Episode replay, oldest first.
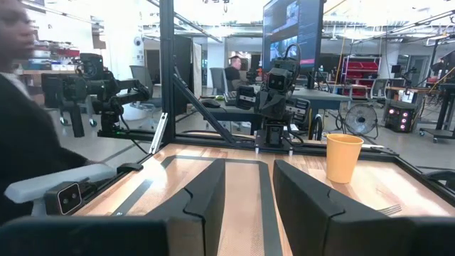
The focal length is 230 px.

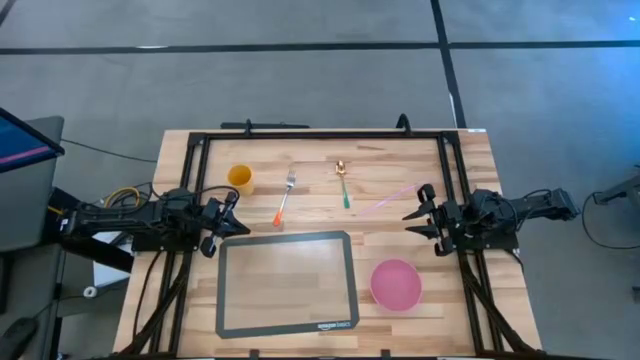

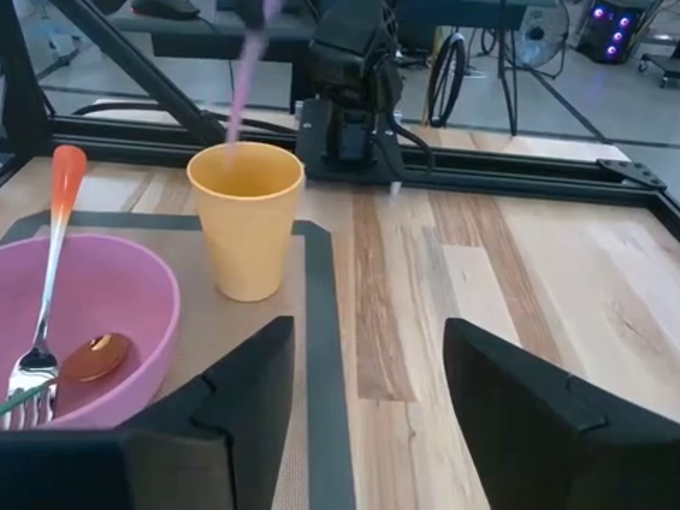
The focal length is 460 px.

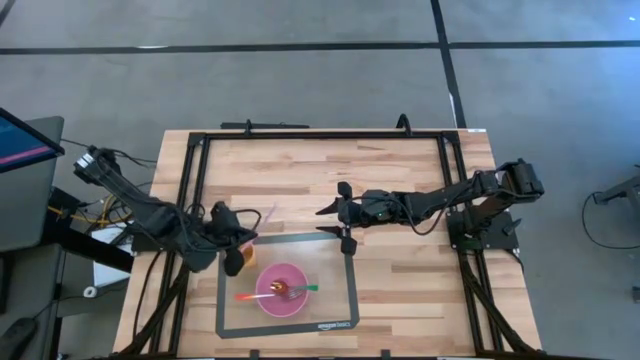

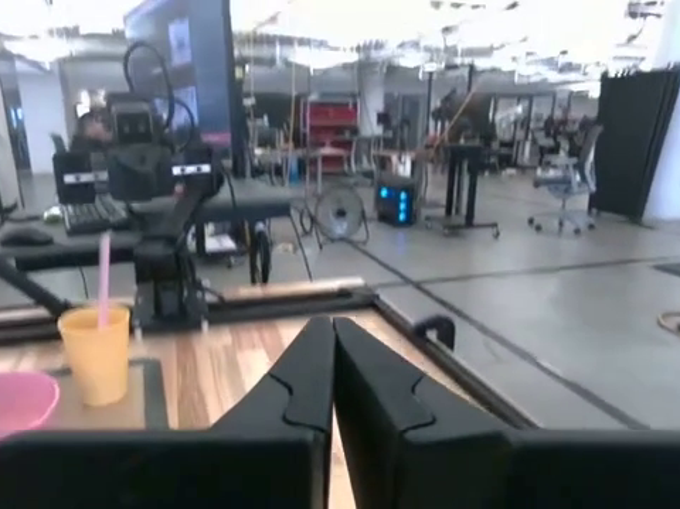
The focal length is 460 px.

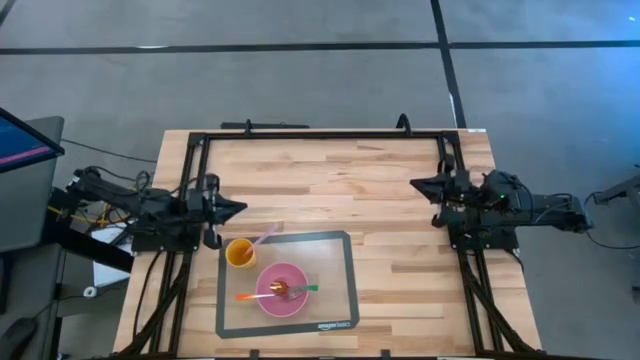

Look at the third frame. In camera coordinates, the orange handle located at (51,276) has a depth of 28.5 cm.
